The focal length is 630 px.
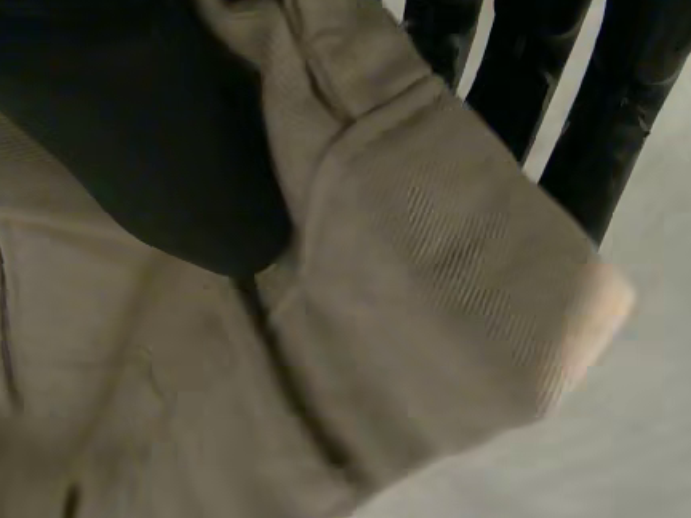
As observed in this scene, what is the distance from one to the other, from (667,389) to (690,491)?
9.5 centimetres

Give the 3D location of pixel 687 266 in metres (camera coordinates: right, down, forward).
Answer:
(0.318, 0.007, 0.580)

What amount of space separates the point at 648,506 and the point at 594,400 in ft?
0.354

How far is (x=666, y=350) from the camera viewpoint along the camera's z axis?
0.581 metres

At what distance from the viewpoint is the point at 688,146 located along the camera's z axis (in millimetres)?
587

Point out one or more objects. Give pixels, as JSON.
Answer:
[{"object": "garment", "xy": [165, 434]}]

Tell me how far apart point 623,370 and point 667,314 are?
67mm

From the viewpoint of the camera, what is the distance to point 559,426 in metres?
0.606

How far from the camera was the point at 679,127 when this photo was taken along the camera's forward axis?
0.591 m

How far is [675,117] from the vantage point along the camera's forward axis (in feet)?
1.942

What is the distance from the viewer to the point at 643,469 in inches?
22.83

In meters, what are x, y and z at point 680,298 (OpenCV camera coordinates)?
(0.312, 0.037, 0.580)

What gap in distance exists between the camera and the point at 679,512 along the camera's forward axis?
56.7 cm

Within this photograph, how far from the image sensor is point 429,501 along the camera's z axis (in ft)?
2.107

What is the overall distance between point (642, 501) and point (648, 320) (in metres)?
0.170
